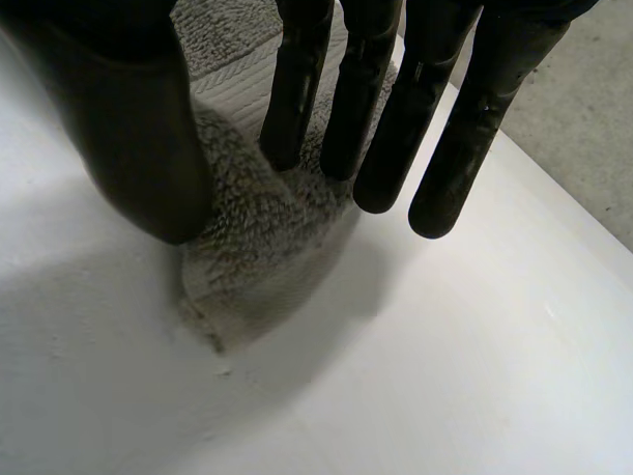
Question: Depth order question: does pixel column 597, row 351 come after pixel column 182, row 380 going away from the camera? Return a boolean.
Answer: True

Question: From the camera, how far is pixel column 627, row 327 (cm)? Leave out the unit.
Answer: 30.8

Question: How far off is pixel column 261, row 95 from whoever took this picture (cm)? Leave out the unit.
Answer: 16.7

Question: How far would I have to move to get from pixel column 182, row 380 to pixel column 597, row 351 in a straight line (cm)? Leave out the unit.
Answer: 24.7

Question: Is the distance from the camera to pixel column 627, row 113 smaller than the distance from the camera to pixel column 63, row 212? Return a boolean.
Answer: False

